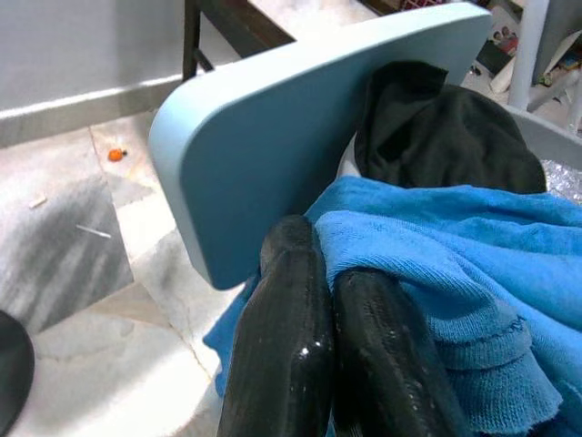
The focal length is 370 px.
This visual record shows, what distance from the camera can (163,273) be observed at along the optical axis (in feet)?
2.847

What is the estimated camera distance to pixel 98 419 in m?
0.652

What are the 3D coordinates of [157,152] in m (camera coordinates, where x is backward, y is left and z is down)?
(-0.208, 0.077, -0.037)

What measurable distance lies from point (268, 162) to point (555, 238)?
0.178 metres

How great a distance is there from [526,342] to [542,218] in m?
0.179

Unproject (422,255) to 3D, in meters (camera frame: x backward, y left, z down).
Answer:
(-0.074, -0.026, 0.008)

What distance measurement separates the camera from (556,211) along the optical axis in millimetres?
217

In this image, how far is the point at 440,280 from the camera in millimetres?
70

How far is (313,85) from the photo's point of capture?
0.805 feet

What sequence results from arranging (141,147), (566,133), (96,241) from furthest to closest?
(141,147) → (96,241) → (566,133)

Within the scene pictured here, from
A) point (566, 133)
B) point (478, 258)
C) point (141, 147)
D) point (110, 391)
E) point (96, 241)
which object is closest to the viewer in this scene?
point (478, 258)

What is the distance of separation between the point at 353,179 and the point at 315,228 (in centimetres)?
15.9

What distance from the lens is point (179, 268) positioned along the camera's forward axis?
885 millimetres

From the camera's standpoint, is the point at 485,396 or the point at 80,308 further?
the point at 80,308

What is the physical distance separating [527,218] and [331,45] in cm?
16.8

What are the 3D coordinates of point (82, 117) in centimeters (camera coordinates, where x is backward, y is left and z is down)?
(-100.8, 58.3, -27.4)

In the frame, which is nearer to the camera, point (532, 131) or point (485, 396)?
point (485, 396)

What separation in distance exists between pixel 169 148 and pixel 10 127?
3.200 feet

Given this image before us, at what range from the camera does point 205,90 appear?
0.211 m

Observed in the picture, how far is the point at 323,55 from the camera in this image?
0.245 metres

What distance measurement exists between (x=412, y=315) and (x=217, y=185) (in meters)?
0.194

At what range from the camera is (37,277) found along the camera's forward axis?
2.535ft

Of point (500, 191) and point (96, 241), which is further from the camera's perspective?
point (96, 241)
